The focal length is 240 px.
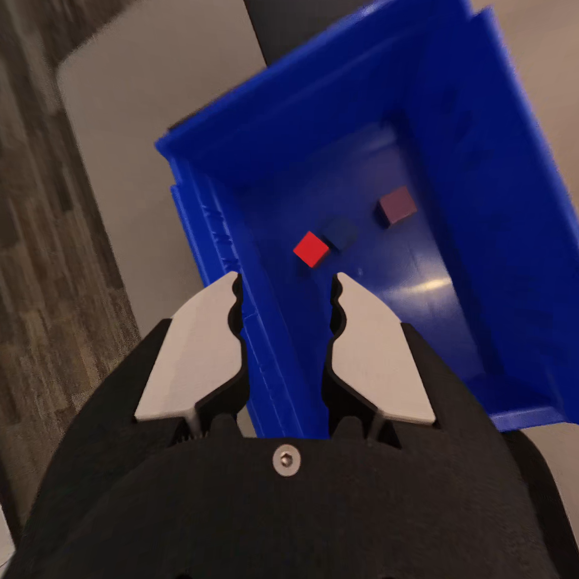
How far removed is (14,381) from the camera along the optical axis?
4.927 ft

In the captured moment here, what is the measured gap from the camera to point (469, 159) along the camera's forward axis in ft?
0.558

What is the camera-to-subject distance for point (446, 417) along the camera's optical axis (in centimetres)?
6.2

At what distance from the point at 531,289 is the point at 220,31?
1.264 ft

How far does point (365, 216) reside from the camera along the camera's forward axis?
0.242 metres

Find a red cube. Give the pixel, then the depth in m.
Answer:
(311, 249), 0.230 m

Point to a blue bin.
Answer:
(313, 131)

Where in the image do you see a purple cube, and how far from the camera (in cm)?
[396,205], 21.1 cm

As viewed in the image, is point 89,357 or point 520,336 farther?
point 89,357

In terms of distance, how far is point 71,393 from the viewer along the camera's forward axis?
54.31 inches

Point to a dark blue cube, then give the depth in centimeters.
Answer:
[341, 236], 22.3 centimeters

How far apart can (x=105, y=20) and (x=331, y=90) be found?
1.771 metres

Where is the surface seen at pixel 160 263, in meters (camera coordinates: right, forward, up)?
(-0.162, 0.306, 0.033)

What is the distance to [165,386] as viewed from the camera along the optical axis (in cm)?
6.7

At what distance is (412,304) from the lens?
235 mm

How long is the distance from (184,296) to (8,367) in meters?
2.074

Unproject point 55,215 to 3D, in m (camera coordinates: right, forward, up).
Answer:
(-1.281, 1.331, 0.406)

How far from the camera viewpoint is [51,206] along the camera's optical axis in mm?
1335

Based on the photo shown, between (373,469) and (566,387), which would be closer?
(373,469)

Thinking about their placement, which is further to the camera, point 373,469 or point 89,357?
point 89,357

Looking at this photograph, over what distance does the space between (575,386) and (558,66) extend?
0.251 meters
